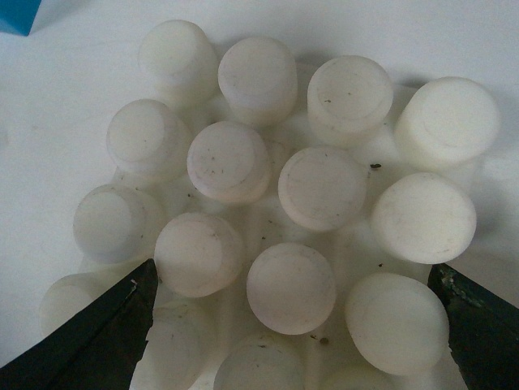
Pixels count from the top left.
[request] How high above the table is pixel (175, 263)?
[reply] 2.7cm
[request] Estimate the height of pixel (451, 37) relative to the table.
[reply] 0.0cm
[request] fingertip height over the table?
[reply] 1.5cm
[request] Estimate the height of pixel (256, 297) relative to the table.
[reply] 2.6cm
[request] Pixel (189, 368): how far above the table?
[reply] 2.5cm
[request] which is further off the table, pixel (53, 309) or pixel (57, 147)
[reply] pixel (53, 309)
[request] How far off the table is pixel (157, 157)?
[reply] 2.5cm
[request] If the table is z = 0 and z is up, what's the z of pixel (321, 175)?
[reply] 2.6cm
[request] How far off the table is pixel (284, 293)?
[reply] 2.6cm
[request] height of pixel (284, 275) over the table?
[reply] 2.6cm
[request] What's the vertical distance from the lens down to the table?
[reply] 11.8cm
